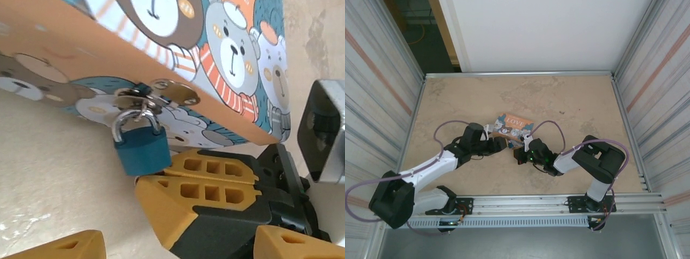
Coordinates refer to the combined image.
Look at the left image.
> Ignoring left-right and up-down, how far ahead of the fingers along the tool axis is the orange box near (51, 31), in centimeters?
About 2.1 cm
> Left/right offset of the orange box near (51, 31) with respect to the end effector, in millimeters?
37 mm left
